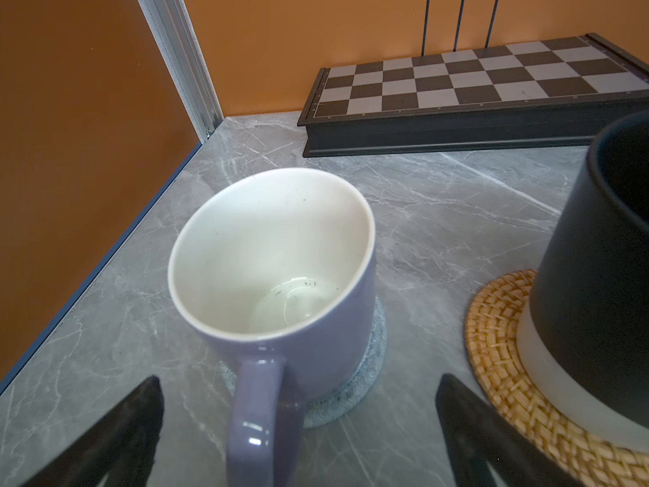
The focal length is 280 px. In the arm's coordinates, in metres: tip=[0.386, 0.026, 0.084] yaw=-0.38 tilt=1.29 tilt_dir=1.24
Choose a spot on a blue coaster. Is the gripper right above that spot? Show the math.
Blue coaster: pixel (325, 409)
Going straight down, the gripper lands at: (320, 449)
Offset right in the picture ≈ 0.004 m
Offset up in the picture ≈ 0.014 m
Picture right, in the arm's axes = (cos(yaw), sin(yaw)) = (cos(-0.38), sin(-0.38)) = (0.929, -0.371)
Picture up, in the arm's axes = (-sin(yaw), cos(yaw)) = (0.371, 0.929)
Move = offset right × picture right + offset up × picture up = 0.004 × (0.929, -0.371) + 0.014 × (0.371, 0.929) = (0.009, 0.012) m
Target = tip + move = (0.386, 0.026) + (0.009, 0.012) = (0.395, 0.038) m
Distance to move = √(0.009² + 0.012²) = 0.015 m
Lined up (within 0.02 m)? 0.015 < 0.02, so yes
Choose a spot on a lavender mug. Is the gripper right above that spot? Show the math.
Lavender mug: pixel (272, 264)
Going straight down, the gripper lands at: (320, 449)
Offset right in the picture ≈ -0.022 m
Offset up in the picture ≈ 0.086 m
Picture right, in the arm's axes = (cos(yaw), sin(yaw)) = (cos(-0.38), sin(-0.38)) = (0.929, -0.371)
Picture up, in the arm's axes = (-sin(yaw), cos(yaw)) = (0.371, 0.929)
Move = offset right × picture right + offset up × picture up = -0.022 × (0.929, -0.371) + 0.086 × (0.371, 0.929) = (0.011, 0.088) m
Target = tip + move = (0.386, 0.026) + (0.011, 0.088) = (0.397, 0.114) m
Distance to move = √(0.011² + 0.088²) = 0.089 m
Lined up (within 0.02 m)? 0.089 ≥ 0.02, so no
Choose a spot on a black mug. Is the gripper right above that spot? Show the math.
Black mug: pixel (621, 292)
Going straight down, the gripper lands at: (320, 449)
Offset right in the picture ≈ 0.099 m
Offset up in the picture ≈ 0.014 m
Picture right, in the arm's axes = (cos(yaw), sin(yaw)) = (cos(-0.38), sin(-0.38)) = (0.929, -0.371)
Picture up, in the arm's axes = (-sin(yaw), cos(yaw)) = (0.371, 0.929)
Move = offset right × picture right + offset up × picture up = 0.099 × (0.929, -0.371) + 0.014 × (0.371, 0.929) = (0.097, -0.024) m
Target = tip + move = (0.386, 0.026) + (0.097, -0.024) = (0.483, 0.002) m
Distance to move = √(0.097² + (-0.024)²) = 0.100 m
Lined up (within 0.02 m)? 0.100 ≥ 0.02, so no
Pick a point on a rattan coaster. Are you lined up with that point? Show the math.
Rattan coaster: pixel (599, 463)
Going straight down, the gripper lands at: (320, 449)
Offset right in the picture ≈ 0.119 m
Offset up in the picture ≈ -0.010 m
Picture right, in the arm's axes = (cos(yaw), sin(yaw)) = (cos(-0.38), sin(-0.38)) = (0.929, -0.371)
Picture up, in the arm's axes = (-sin(yaw), cos(yaw)) = (0.371, 0.929)
Move = offset right × picture right + offset up × picture up = 0.119 × (0.929, -0.371) + (-0.010) × (0.371, 0.929) = (0.107, -0.053) m
Target = tip + move = (0.386, 0.026) + (0.107, -0.053) = (0.493, -0.027) m
Distance to move = √(0.107² + (-0.053)²) = 0.119 m
Lined up (within 0.02 m)? 0.119 ≥ 0.02, so no
